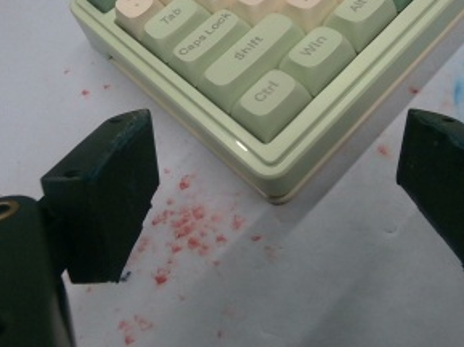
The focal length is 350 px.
the Ctrl key near (x=278, y=97) width (real) (inches) = 0.8
sensor-to-keyboard near (x=270, y=47) distance (inches) = 4.8
